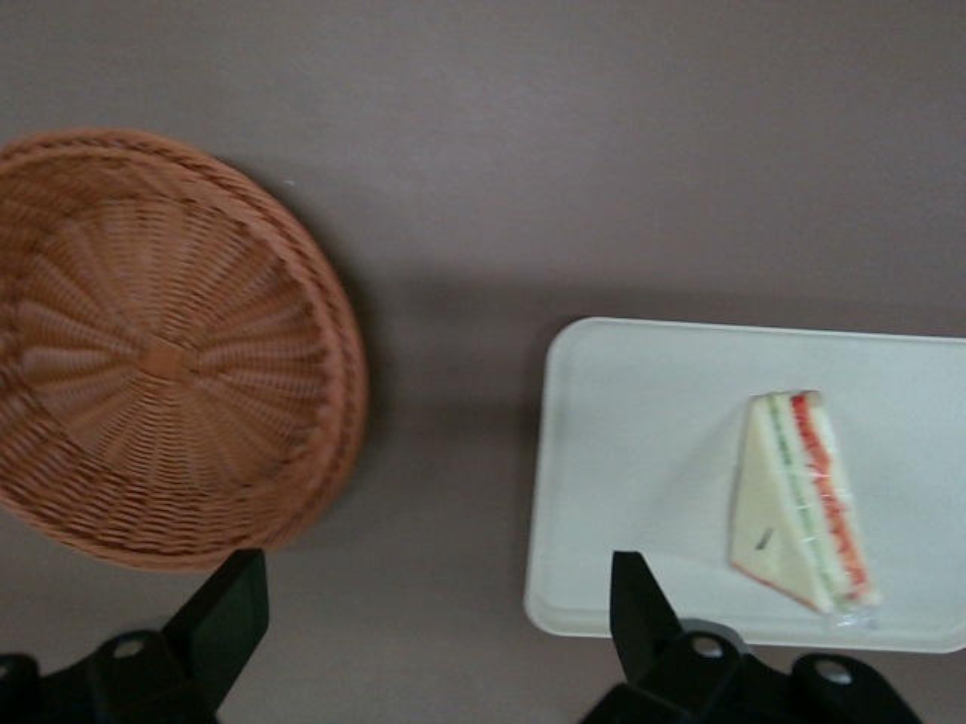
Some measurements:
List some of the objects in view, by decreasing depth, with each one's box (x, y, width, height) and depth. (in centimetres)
- white tray: [525, 318, 441, 334]; 43.4 cm
- brown wicker basket: [0, 130, 367, 440]; 41.5 cm

